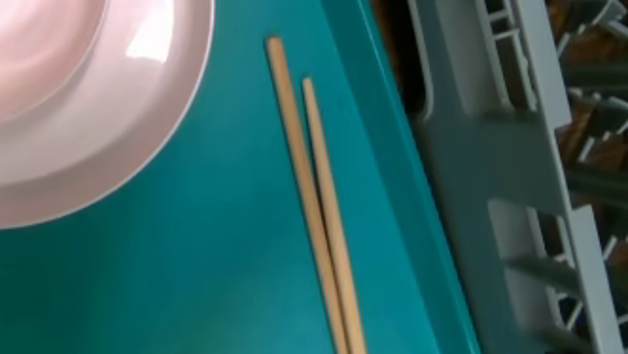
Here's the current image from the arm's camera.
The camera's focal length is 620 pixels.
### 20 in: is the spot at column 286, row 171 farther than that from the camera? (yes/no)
no

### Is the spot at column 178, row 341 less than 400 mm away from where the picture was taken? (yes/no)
yes

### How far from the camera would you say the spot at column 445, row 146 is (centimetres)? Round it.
28

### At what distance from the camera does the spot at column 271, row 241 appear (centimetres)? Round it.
29

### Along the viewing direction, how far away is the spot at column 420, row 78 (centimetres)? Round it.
30

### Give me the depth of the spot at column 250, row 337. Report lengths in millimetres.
297

